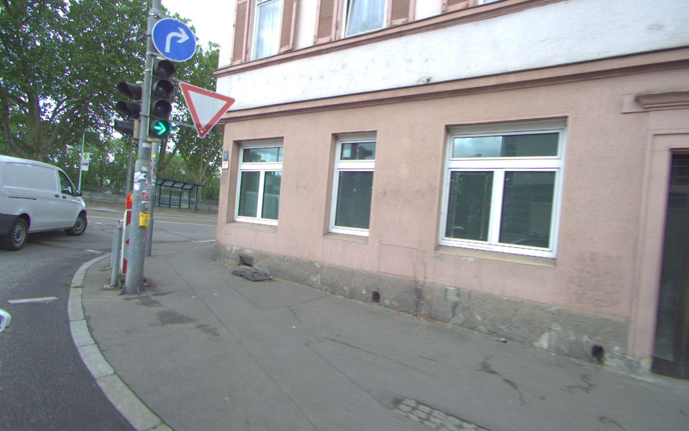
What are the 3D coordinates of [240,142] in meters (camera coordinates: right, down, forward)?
(-2.42, -1.61, 8.31)

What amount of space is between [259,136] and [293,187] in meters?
1.52

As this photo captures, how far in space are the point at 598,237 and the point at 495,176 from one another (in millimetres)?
1476

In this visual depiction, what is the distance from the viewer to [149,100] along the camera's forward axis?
5110 mm

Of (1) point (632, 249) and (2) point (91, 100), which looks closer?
(1) point (632, 249)

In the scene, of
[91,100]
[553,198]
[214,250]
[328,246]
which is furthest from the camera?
[91,100]

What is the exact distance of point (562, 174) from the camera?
4.81 m

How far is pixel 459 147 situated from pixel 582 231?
2.04 meters

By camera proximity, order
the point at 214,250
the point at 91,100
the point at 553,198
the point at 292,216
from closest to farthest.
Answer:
the point at 553,198 < the point at 292,216 < the point at 214,250 < the point at 91,100

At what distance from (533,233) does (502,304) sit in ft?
3.43

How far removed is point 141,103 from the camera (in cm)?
540

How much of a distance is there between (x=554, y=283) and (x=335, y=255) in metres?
3.47

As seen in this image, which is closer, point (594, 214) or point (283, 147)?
point (594, 214)

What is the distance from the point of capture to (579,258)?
4460 mm

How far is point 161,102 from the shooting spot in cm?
522

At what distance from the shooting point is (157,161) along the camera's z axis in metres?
8.53

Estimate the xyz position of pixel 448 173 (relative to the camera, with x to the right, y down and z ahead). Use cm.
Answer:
(166, -64, 567)

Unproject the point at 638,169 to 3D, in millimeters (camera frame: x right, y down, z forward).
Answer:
(3439, -517, 4175)

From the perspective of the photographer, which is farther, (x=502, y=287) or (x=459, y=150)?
(x=459, y=150)

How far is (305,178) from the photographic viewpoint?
701cm

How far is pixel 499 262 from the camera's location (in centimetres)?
496

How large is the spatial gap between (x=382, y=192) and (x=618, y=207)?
127 inches

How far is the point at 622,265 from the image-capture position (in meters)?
4.21
